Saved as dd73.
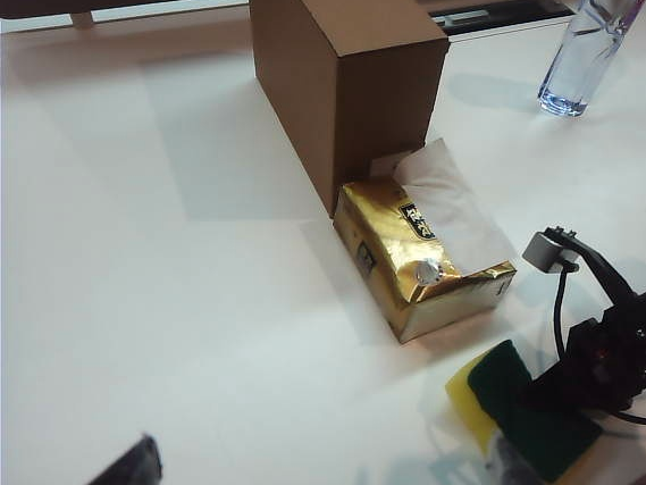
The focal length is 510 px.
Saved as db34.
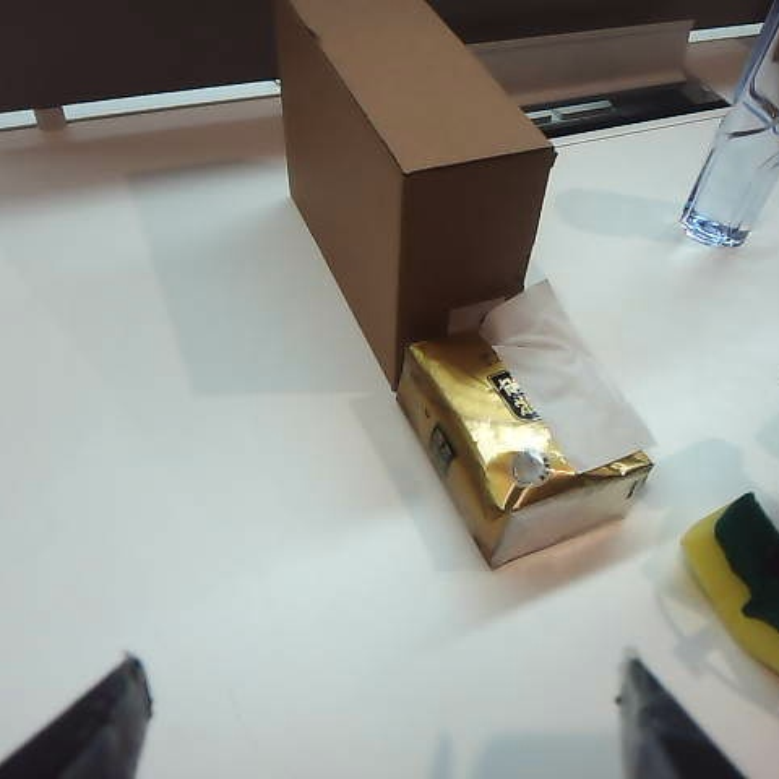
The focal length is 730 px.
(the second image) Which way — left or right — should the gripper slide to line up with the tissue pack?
Right.

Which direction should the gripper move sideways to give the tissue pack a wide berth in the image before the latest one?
Left.

